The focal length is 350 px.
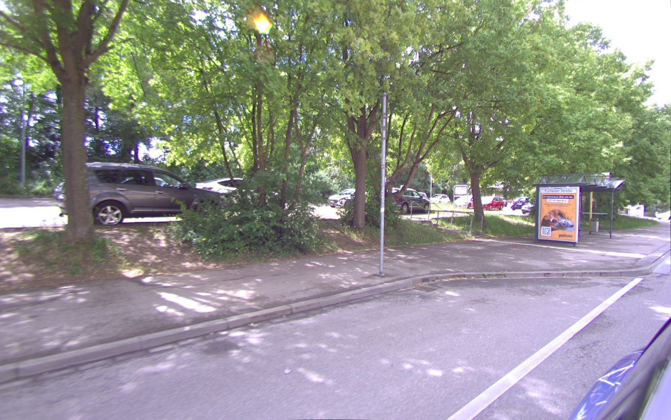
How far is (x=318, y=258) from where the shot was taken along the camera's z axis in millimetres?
8520

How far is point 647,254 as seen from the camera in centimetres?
1052

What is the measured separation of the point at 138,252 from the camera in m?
7.31

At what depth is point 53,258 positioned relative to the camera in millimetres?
6323

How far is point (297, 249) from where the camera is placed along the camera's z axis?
9.05 metres

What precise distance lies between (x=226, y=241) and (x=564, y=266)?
817cm

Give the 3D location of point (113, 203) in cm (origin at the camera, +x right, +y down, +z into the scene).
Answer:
(-581, -6, 925)

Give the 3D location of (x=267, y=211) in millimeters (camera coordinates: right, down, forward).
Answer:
(-1586, 139, 8602)

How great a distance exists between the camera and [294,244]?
31.0ft

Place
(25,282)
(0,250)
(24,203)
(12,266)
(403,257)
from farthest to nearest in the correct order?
(24,203), (403,257), (0,250), (12,266), (25,282)

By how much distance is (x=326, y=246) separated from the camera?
33.0 feet

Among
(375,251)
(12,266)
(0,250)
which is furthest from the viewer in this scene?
(375,251)

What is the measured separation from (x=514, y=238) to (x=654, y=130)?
626 inches

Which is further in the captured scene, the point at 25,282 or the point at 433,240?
the point at 433,240

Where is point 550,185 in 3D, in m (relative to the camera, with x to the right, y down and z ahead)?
(8.51, -0.76, 13.42)

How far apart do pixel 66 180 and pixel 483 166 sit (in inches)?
679

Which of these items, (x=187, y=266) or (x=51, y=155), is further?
(x=51, y=155)

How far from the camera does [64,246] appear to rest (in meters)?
6.66

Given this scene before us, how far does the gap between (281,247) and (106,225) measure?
441 centimetres

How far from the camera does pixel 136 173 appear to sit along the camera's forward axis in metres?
10.9

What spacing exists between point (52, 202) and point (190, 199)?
3.83m

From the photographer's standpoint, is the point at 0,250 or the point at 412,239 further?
the point at 412,239

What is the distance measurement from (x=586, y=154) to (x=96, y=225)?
56.1ft
